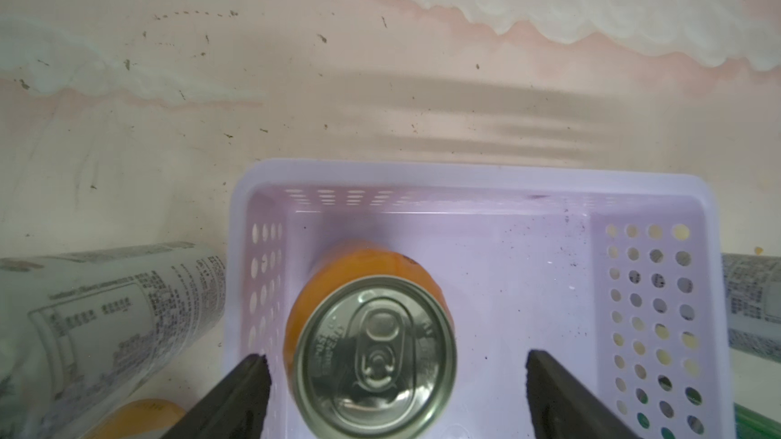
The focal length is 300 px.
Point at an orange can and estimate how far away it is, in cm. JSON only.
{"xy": [371, 324], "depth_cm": 10.2}
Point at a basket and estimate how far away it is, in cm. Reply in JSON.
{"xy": [572, 262], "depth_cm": 24.3}
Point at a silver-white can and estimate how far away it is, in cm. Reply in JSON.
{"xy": [81, 320], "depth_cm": 8.5}
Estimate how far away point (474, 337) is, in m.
0.224
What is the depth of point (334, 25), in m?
0.226
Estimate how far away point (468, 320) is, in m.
0.225
